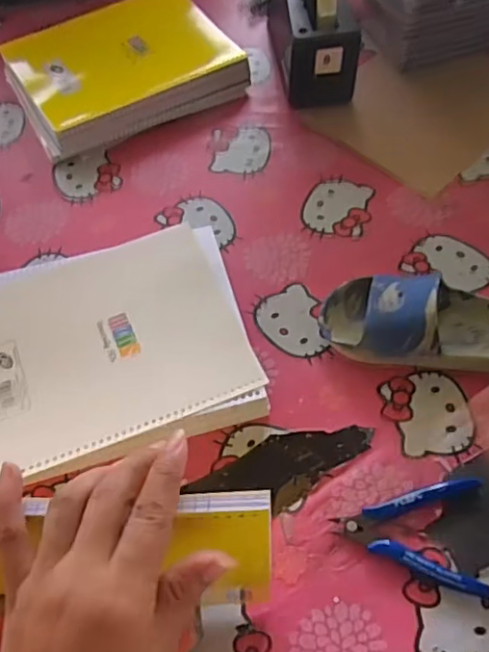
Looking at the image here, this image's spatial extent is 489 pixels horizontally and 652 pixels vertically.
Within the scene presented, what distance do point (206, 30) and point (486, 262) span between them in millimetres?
445

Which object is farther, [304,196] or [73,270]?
[304,196]

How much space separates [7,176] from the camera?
0.69 meters

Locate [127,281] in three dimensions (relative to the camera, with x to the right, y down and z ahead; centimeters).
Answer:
(-11.0, -4.1, 57.3)

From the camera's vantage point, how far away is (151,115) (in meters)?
0.72

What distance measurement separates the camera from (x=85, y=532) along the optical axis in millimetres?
265

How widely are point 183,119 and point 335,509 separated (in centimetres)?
49.8

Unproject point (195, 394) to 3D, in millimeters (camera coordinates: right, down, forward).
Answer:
(-41, 58, 517)

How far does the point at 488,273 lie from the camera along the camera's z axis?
607 millimetres

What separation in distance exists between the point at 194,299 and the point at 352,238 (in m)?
0.19

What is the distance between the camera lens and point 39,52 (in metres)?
0.76

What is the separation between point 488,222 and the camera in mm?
646

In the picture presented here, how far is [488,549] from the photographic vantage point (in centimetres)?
46.8

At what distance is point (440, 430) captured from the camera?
519 mm

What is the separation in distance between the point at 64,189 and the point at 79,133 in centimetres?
6.9

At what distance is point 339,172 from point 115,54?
0.32 metres

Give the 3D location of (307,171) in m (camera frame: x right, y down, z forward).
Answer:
(0.070, -0.172, 0.691)

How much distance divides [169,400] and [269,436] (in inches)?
3.54

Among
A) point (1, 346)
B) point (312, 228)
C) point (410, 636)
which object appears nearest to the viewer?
point (410, 636)

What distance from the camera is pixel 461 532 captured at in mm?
477

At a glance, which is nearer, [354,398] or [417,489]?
[417,489]

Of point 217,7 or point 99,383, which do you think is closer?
point 99,383

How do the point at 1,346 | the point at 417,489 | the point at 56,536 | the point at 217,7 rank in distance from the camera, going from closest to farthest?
the point at 56,536
the point at 417,489
the point at 1,346
the point at 217,7
